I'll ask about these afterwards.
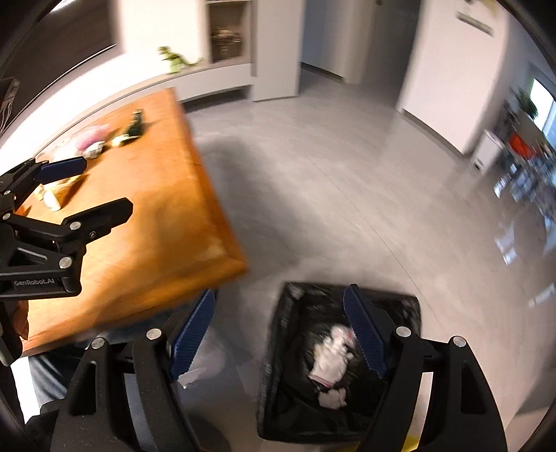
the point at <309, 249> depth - 72.3 centimetres
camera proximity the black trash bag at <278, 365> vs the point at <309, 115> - The black trash bag at <278, 365>
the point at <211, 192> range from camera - 25.7 centimetres
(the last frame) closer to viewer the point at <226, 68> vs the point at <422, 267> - The point at <422, 267>
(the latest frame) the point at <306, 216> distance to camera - 80.3 centimetres
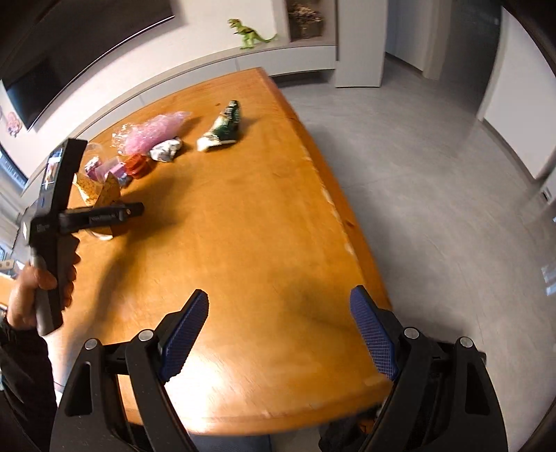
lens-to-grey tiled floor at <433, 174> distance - 78.4 centimetres
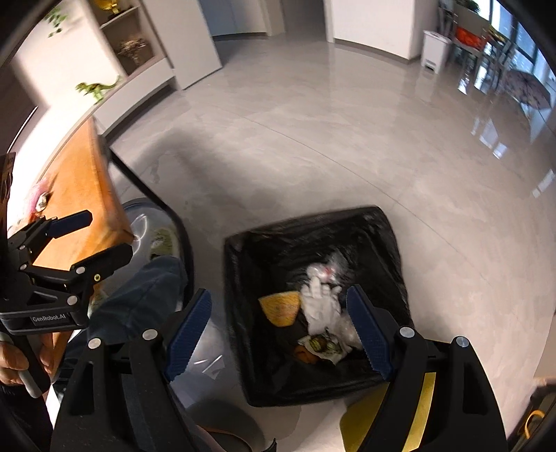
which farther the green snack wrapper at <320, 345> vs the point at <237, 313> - The green snack wrapper at <320, 345>
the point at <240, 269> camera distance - 39.0 centimetres
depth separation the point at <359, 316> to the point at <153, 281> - 31.9 centimetres
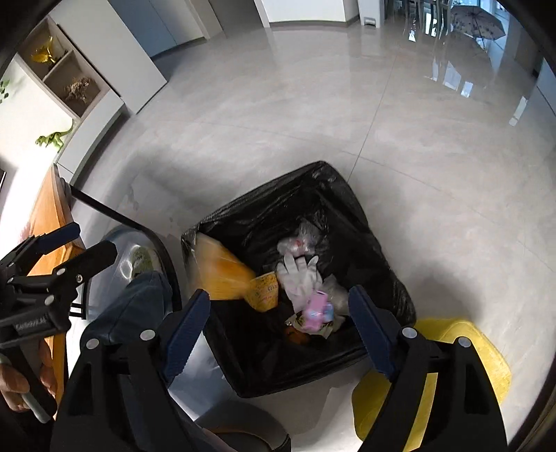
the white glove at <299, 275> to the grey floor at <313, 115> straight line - 58.3 centimetres
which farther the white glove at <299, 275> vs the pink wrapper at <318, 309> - The white glove
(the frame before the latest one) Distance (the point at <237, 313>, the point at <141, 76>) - 159.0 centimetres
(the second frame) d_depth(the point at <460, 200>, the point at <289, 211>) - 47.2 centimetres
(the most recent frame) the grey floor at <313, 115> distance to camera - 69.4 centimetres
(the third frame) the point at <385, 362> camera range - 6.5 centimetres
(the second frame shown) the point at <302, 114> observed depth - 107.2 centimetres
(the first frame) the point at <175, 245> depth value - 21.3 centimetres
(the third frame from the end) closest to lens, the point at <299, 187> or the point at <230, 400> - The point at <230, 400>
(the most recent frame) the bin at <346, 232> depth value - 35.0 centimetres
